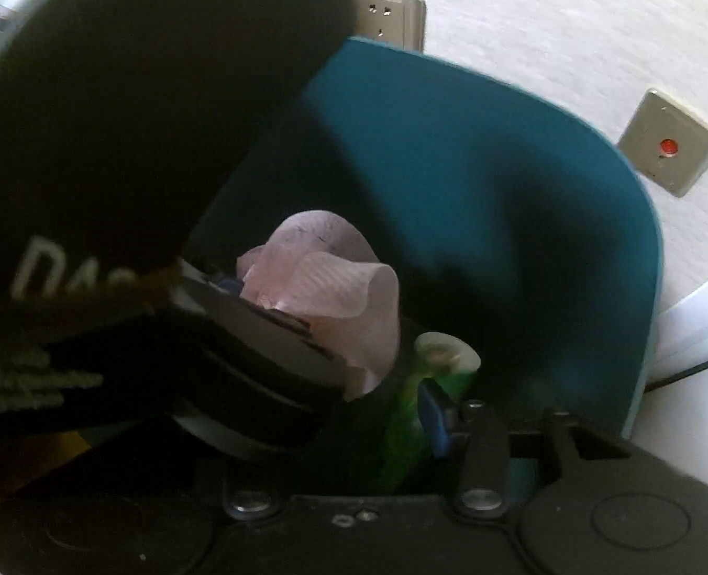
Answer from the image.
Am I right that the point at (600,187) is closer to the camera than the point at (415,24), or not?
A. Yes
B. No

A. Yes

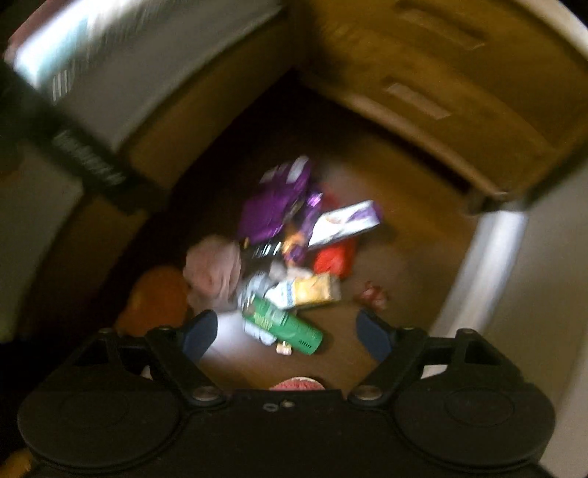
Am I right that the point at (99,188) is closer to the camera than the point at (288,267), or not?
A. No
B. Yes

B. Yes

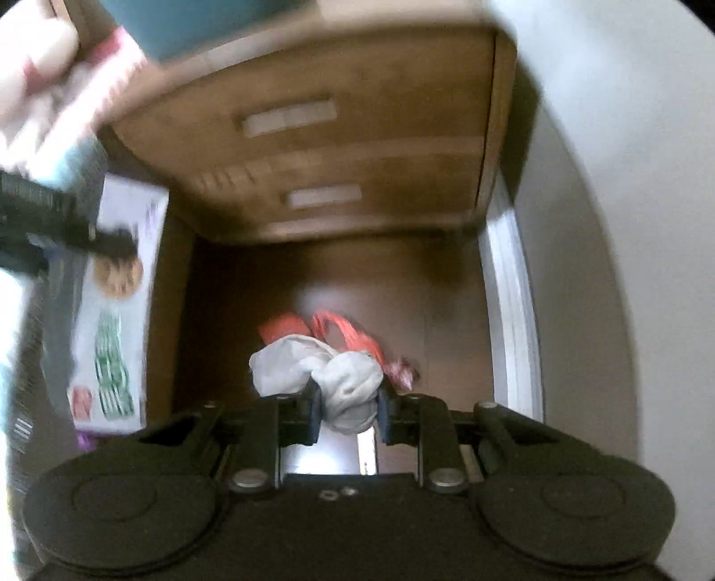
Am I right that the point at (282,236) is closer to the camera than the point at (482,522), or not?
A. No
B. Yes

A. No

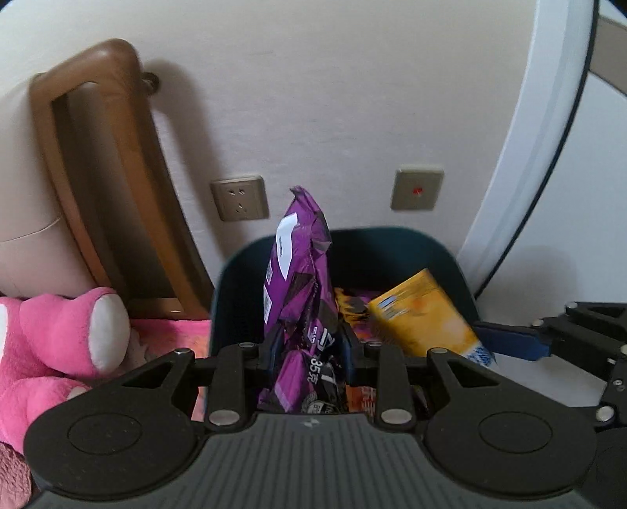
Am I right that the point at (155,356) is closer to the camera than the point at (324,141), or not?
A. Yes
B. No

B. No

